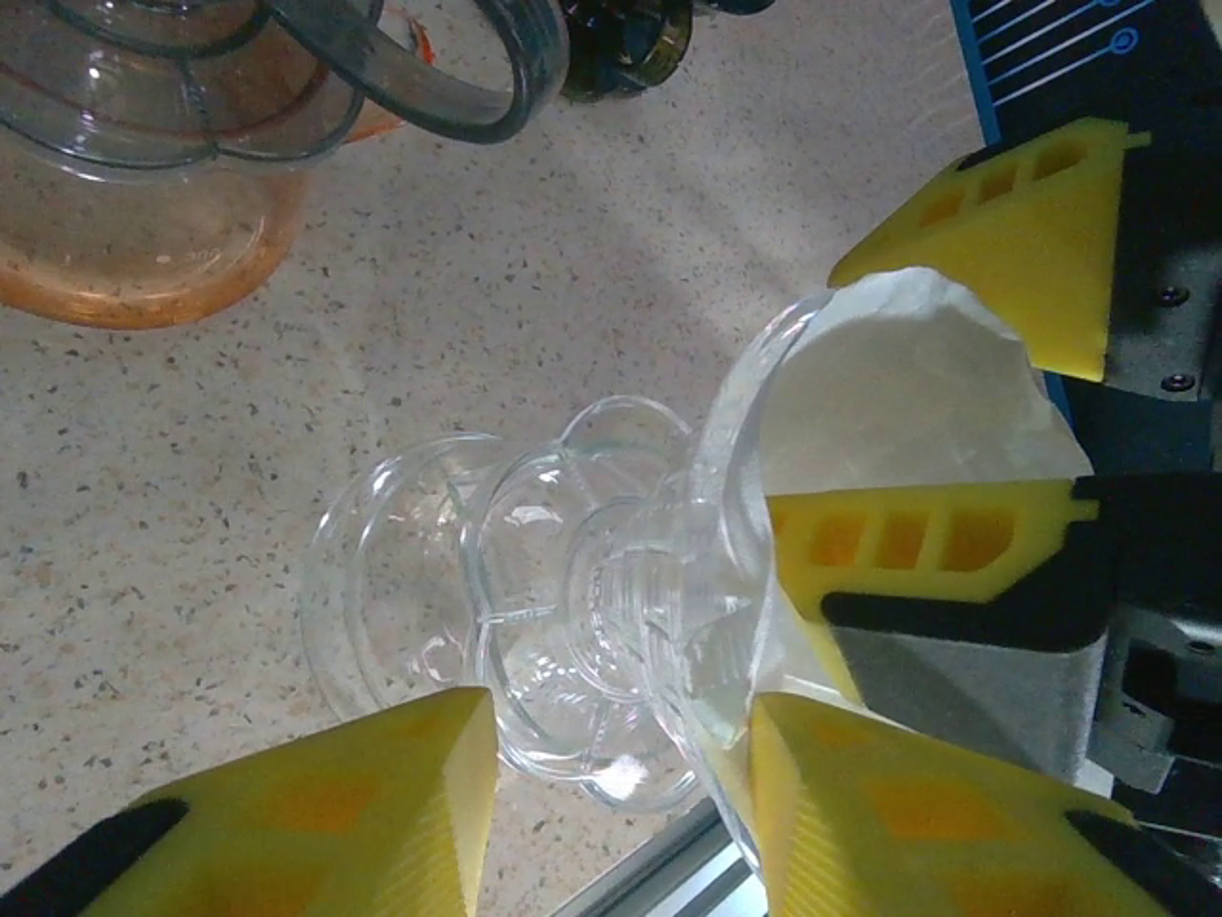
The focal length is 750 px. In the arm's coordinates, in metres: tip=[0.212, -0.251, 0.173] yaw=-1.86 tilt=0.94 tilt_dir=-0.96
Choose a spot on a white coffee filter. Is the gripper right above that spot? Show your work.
White coffee filter: at (917, 392)
Spot straight below the gripper: (265, 662)
Error right in the image ≈ 0.063 m
Error up in the image ≈ 0.054 m
Image right, in the arm's axes = (cos(yaw), sin(yaw)) = (cos(-1.86), sin(-1.86)) = (-0.285, -0.958)
Image up, in the arm's axes = (-sin(yaw), cos(yaw)) = (0.958, -0.285)
Move = error right · image right + error up · image up = 0.063 · (-0.285, -0.958) + 0.054 · (0.958, -0.285) = (0.034, -0.076) m
Goal = tip + move = (0.212, -0.251) + (0.034, -0.076) = (0.246, -0.327) m
Distance to move = √(0.034² + (-0.076)²) = 0.083 m
Lined up (within 0.02 m)? 0.083 ≥ 0.02, so no
